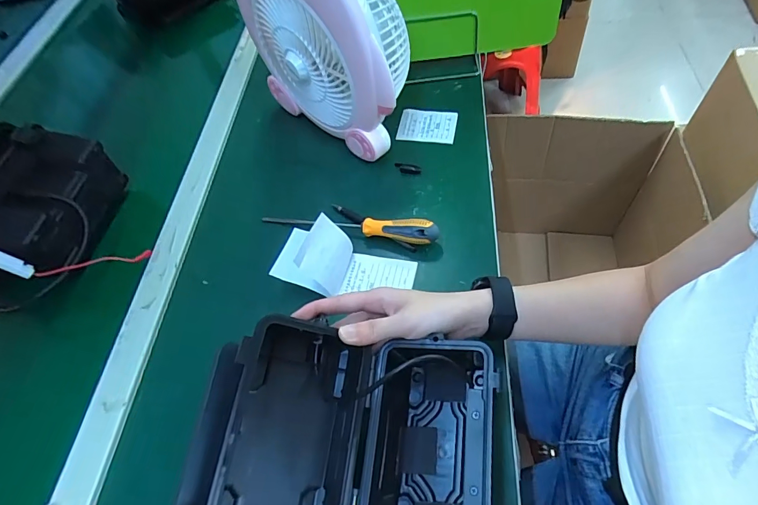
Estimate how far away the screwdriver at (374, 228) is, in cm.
52.7
